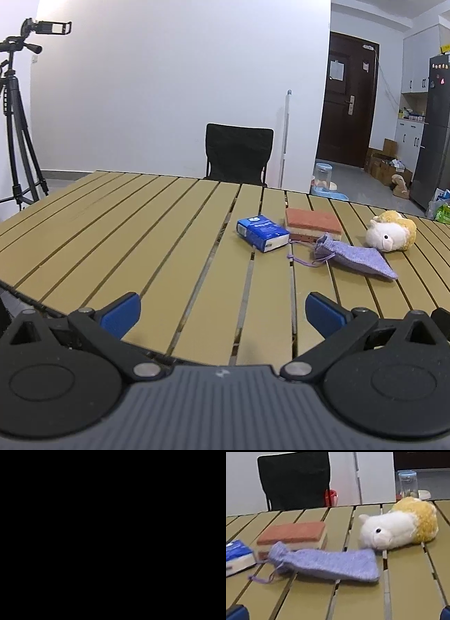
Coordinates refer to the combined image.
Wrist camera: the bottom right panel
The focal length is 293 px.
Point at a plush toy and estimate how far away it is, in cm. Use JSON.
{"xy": [400, 528], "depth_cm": 39.7}
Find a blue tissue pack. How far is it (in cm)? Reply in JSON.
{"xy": [233, 558], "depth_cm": 39.0}
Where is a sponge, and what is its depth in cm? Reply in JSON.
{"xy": [294, 536], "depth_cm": 42.1}
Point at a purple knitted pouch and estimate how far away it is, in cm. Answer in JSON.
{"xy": [329, 564], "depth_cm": 34.9}
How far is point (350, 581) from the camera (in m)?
0.346
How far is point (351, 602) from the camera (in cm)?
30.6
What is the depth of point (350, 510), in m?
0.636
